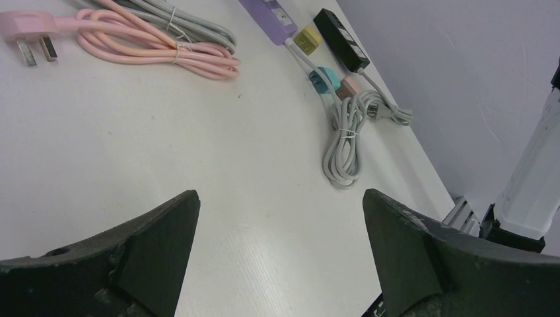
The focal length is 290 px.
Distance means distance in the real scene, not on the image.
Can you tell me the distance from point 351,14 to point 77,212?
87.8 cm

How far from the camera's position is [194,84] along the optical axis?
12.93 inches

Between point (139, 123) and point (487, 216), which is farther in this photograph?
point (487, 216)

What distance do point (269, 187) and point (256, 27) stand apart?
28.6 cm

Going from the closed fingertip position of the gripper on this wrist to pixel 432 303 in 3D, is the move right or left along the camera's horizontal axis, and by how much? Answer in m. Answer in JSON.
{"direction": "right", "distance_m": 0.044}

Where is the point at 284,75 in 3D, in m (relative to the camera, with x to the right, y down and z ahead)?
(-0.001, -0.134, 0.456)

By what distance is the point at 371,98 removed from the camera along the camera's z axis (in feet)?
1.85

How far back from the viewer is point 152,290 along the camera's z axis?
9.6cm

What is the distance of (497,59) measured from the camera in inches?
25.46

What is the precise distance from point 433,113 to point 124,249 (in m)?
0.82

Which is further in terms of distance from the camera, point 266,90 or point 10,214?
point 266,90

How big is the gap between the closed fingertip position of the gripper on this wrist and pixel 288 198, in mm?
197

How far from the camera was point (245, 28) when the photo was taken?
44.9 centimetres

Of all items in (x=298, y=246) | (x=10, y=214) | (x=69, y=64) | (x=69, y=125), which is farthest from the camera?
(x=298, y=246)

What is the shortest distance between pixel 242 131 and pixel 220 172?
0.223ft

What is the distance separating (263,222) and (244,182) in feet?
0.16

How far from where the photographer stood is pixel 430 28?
0.72 m

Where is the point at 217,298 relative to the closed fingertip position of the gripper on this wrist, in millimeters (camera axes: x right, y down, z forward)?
(-55, 99, 91)

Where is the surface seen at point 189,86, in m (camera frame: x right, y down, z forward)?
(-0.108, -0.083, 0.323)

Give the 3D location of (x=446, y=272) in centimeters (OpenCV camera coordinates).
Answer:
(4.2, 3.0, 7.4)

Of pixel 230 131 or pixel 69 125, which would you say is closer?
pixel 69 125

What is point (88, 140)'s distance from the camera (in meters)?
0.23

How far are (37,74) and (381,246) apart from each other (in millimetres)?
284

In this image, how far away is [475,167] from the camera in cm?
71.4

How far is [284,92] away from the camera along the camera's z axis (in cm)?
43.7

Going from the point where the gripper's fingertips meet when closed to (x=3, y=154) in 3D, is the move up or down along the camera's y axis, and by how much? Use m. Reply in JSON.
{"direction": "up", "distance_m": 0.022}

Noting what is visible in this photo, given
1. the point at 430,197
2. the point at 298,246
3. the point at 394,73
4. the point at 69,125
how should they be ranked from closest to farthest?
1. the point at 69,125
2. the point at 298,246
3. the point at 430,197
4. the point at 394,73
